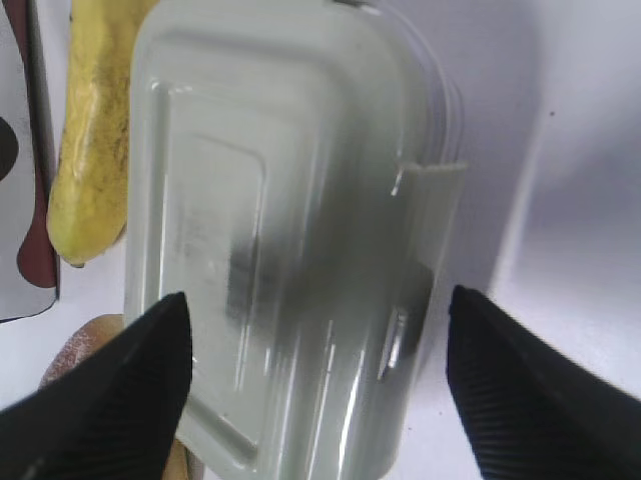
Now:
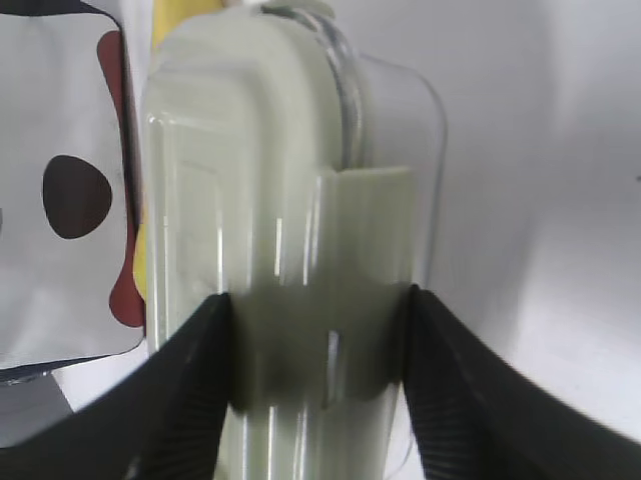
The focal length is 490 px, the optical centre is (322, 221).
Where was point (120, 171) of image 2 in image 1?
[27, 119]
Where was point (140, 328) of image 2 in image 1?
[53, 289]
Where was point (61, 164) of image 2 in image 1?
out of view
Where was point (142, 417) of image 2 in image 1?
on the gripper
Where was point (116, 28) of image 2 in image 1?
out of view
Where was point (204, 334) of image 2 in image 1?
on the gripper
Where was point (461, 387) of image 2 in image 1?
on the gripper
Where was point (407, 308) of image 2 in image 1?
on the gripper
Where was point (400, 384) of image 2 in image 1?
on the gripper
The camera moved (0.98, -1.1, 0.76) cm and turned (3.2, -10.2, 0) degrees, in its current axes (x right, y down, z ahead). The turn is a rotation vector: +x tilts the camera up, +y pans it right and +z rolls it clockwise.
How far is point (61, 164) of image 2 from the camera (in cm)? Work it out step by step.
In image 1: out of view, so can't triangulate
Depth ≈ 31.5 cm
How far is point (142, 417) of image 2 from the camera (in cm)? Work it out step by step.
In image 1: it moves with the camera, so can't triangulate
Depth ≈ 7.0 cm
